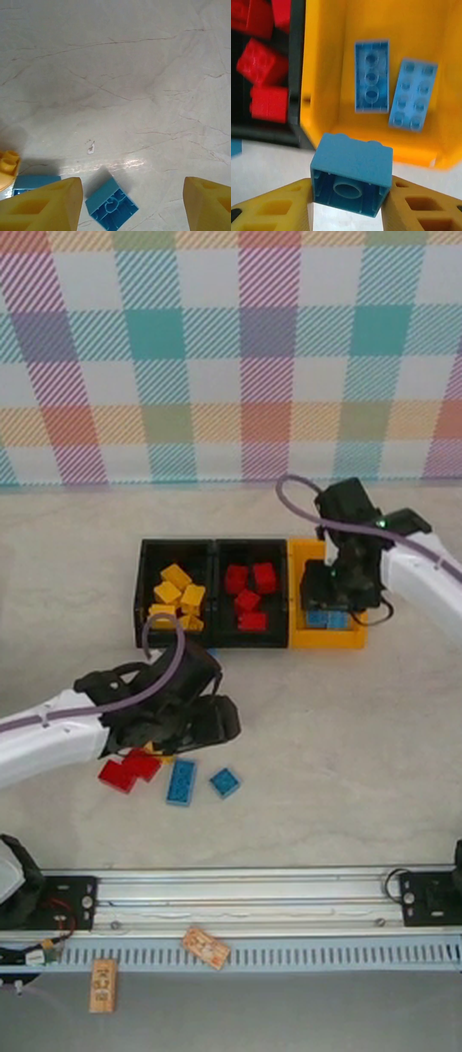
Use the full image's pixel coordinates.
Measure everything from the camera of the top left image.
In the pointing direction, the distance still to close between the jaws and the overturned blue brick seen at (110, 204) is 0.05 m.
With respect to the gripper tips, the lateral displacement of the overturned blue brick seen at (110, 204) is 0.02 m left.
